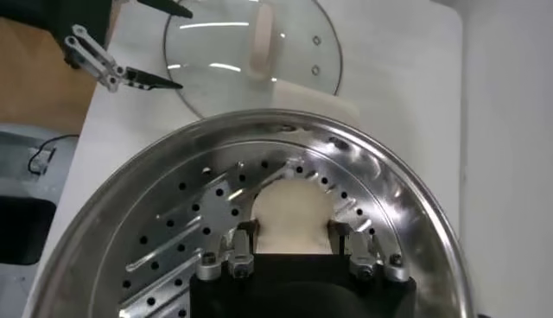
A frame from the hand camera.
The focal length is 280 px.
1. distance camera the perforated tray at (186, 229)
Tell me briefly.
It's roughly 9.7 inches from the lens.
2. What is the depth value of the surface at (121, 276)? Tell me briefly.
8.9 inches from the camera.
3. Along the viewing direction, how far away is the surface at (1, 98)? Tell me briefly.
40.8 inches from the camera.
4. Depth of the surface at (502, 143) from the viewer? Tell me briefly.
Looks like 16.8 inches.
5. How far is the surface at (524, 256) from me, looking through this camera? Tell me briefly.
I'd estimate 14.4 inches.
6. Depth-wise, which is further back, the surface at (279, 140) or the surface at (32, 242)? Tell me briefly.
That's the surface at (32, 242).
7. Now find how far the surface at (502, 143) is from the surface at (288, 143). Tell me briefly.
I get 14.6 inches.
